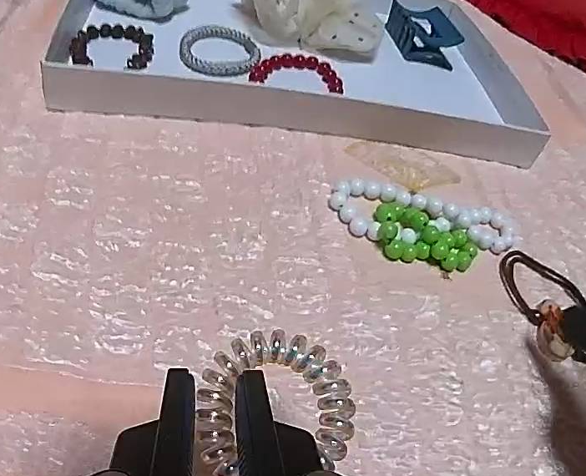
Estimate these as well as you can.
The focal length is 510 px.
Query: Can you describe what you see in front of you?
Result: A gripper is over a clear coiled hair tie on a pink cloth, with beaded jewellery nearby and a white tray of hair accessories and bracelets behind.
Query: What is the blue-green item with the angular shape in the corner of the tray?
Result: A hair claw clip
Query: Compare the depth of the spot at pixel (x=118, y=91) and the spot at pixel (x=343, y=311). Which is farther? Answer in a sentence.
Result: My answer is the spot at pixel (x=118, y=91).
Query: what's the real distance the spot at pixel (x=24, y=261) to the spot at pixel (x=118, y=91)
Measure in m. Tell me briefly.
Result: Somewhere around 0.116 metres.
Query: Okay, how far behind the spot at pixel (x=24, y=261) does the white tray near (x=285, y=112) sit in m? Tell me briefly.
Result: About 0.090 metres.
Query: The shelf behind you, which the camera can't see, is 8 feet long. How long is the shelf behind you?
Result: 8 feet
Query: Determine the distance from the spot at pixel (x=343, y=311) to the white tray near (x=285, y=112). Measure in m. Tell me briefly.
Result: 0.128 metres or so.
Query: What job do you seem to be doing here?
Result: Sorting accessories into a tray
